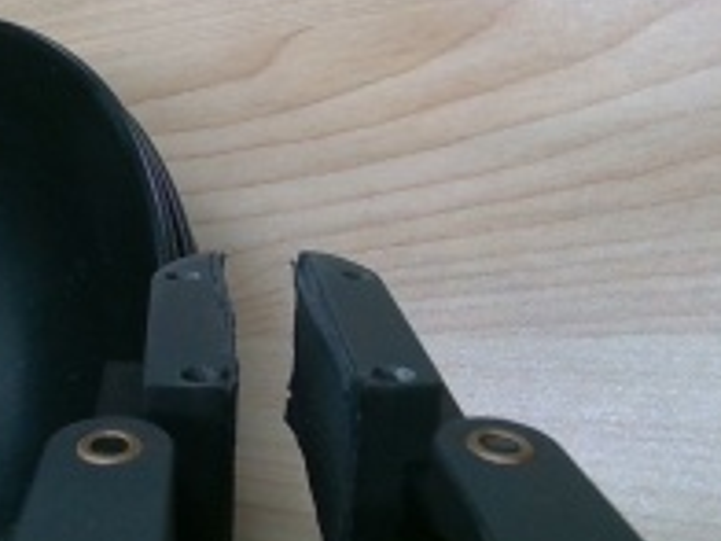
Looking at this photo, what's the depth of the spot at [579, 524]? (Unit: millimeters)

The camera is 66 mm from the spot at [579, 524].

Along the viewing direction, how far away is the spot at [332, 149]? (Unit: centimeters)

Roughly 18.4 cm.

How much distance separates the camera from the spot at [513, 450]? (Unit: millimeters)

Roughly 76 mm.

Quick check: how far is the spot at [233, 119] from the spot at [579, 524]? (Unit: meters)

I'd say 0.150 m.

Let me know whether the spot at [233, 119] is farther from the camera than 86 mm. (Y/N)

Y

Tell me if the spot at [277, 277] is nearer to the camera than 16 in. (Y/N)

Y

